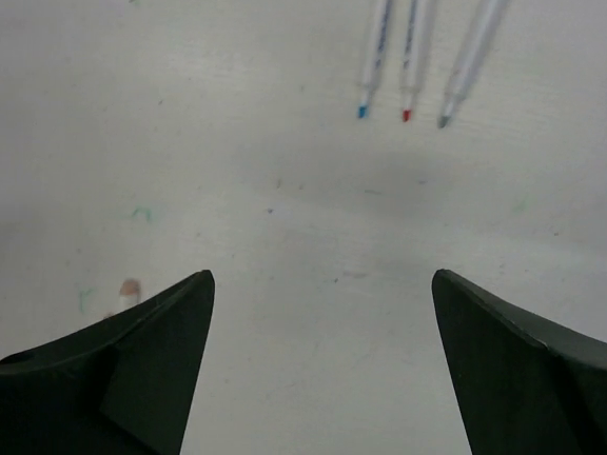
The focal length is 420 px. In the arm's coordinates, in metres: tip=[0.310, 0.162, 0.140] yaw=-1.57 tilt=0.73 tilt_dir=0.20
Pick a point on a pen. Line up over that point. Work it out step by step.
Pen: at (464, 65)
Where the gripper would land: (360, 204)
Offset right in the picture ~ 0.062 m
Offset up in the picture ~ 0.087 m
Picture right, in the arm's axes = (cos(yaw), sin(yaw)) = (cos(-1.57), sin(-1.57)) = (0.001, -1.000)
Picture up, in the arm's axes = (-sin(yaw), cos(yaw)) = (1.000, 0.001)
Move = offset right * picture right + offset up * picture up = 0.062 * (0.001, -1.000) + 0.087 * (1.000, 0.001) = (0.087, -0.062) m
Target = tip + move = (0.310, 0.162) + (0.087, -0.062) = (0.397, 0.100) m
Distance to move = sqrt(0.087**2 + (-0.062)**2) = 0.107 m
Lined up before the move (within 0.02 m)? 0.107 >= 0.02, so no
